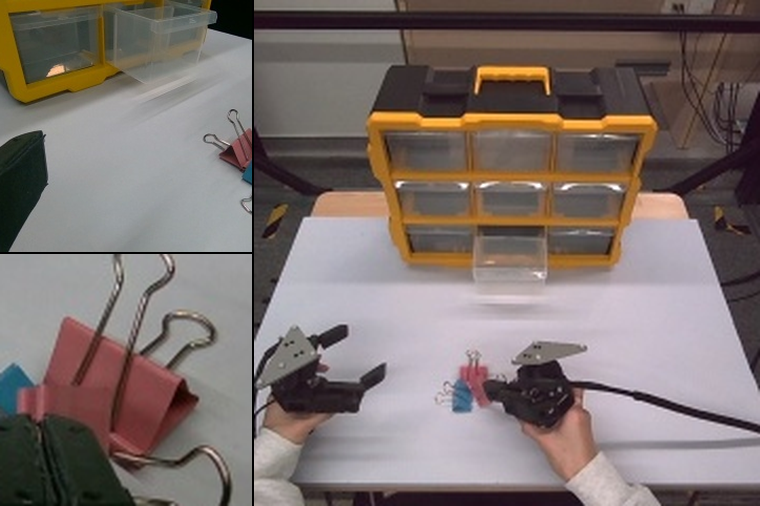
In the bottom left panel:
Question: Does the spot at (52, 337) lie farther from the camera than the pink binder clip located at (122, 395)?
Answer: yep

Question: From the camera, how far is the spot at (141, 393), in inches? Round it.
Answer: 6 inches

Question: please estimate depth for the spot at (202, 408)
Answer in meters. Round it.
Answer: 0.16 meters

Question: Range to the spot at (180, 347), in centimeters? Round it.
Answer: 18 centimeters

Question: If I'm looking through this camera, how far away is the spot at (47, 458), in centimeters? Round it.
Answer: 10 centimeters

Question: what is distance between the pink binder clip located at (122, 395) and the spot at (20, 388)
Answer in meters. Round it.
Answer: 0.03 meters

